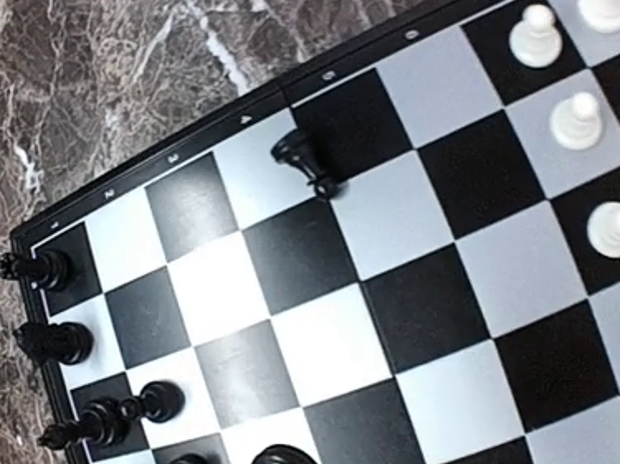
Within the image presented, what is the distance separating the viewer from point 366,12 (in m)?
0.203

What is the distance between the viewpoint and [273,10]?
0.707 feet

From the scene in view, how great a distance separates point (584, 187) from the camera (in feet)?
0.520

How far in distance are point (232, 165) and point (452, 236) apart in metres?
0.079

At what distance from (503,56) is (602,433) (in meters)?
0.120

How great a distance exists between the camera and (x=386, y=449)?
170 mm

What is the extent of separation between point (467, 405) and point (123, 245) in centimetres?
13.6

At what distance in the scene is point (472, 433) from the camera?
0.532 ft

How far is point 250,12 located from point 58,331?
0.487 ft

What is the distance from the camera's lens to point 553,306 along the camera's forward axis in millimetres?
158

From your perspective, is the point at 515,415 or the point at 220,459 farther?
the point at 220,459

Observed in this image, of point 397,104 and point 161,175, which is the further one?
point 161,175

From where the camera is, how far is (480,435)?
0.161m

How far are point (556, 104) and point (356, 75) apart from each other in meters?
0.067

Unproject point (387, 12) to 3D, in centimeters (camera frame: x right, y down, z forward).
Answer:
(3.0, -8.2, 20.0)

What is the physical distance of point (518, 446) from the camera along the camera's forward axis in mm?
157

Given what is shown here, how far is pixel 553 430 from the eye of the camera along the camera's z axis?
154 mm

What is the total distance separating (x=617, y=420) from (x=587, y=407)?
0.011 metres

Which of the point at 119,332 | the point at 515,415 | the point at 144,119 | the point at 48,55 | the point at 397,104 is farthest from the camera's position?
the point at 48,55

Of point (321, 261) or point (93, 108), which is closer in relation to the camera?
point (321, 261)

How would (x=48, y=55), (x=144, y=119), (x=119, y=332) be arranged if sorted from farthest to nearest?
(x=48, y=55)
(x=144, y=119)
(x=119, y=332)

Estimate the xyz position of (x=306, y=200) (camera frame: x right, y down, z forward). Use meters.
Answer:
(-0.001, -0.010, 0.187)

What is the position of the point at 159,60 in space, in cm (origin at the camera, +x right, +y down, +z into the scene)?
(-6.4, -7.4, 23.1)
